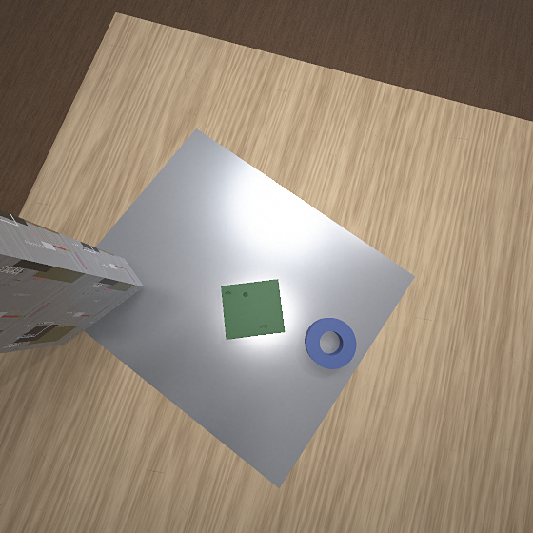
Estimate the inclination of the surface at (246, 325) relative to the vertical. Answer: 90°.
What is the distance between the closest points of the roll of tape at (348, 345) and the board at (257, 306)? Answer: 3.0cm.
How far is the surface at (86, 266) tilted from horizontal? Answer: 90°.
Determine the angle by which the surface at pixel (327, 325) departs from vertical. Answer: 90°.
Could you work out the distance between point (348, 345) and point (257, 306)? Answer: 13.5cm.
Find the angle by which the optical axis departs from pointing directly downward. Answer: 10°.
